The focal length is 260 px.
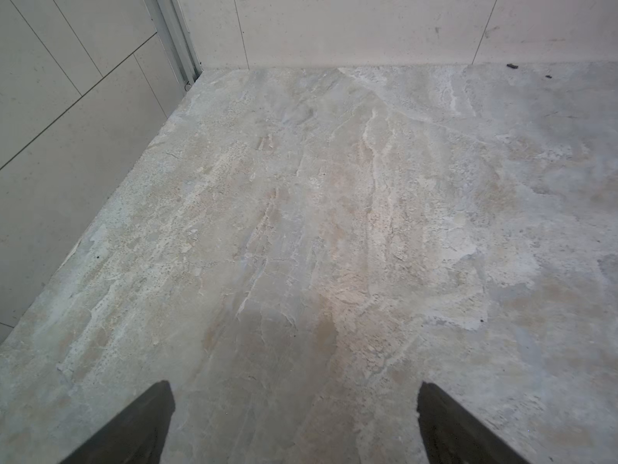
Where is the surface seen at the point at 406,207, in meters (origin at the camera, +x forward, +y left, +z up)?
(0.204, -0.075, 0.018)

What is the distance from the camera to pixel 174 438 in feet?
0.442

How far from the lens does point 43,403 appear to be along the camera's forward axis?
5.87 inches

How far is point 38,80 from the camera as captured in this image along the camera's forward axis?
22.5 cm

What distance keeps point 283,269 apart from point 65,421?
0.149 m

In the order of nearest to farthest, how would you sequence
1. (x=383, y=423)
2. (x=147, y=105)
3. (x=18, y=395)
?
(x=383, y=423) → (x=18, y=395) → (x=147, y=105)

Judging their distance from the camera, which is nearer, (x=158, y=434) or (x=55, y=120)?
(x=158, y=434)

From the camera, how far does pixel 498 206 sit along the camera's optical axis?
0.197 metres

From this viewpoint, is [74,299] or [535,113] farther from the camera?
[535,113]

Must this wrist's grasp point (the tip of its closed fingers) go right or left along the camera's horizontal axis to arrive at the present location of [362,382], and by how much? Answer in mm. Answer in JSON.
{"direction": "right", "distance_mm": 33}

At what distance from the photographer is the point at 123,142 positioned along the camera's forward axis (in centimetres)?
30.6

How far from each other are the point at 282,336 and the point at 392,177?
0.149 m

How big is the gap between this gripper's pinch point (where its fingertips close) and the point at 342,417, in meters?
0.060

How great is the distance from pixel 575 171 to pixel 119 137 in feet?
1.465

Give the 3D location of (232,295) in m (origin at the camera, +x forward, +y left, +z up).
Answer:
(0.177, 0.053, -0.041)

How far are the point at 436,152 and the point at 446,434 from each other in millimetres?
211

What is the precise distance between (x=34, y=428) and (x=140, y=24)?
1.277ft

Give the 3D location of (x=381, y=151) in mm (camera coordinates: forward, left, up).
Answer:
(241, -66, 69)

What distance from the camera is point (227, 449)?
0.131 meters

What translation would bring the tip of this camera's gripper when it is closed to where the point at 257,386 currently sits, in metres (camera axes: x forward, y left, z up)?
(0.052, 0.026, -0.030)

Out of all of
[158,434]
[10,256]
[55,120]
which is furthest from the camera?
[55,120]

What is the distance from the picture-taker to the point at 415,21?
0.312 m

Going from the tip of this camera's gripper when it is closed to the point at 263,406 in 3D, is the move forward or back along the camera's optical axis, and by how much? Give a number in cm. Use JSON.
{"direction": "forward", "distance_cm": 4.6}

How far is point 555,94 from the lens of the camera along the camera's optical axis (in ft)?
0.864

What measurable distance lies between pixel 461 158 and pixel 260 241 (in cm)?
18.3

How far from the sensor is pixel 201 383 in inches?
5.84
